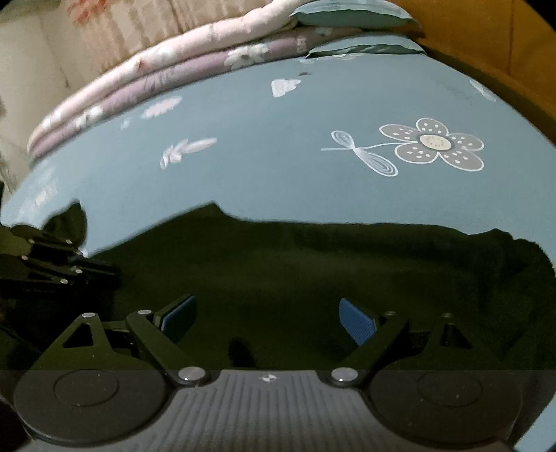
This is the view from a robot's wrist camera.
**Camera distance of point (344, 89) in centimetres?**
45.7 cm.

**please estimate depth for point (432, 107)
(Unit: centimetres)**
36.1 cm.

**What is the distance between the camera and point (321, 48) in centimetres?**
70.1 cm.

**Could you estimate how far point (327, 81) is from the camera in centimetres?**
50.5 cm.

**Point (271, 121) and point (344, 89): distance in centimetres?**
19.1 cm.

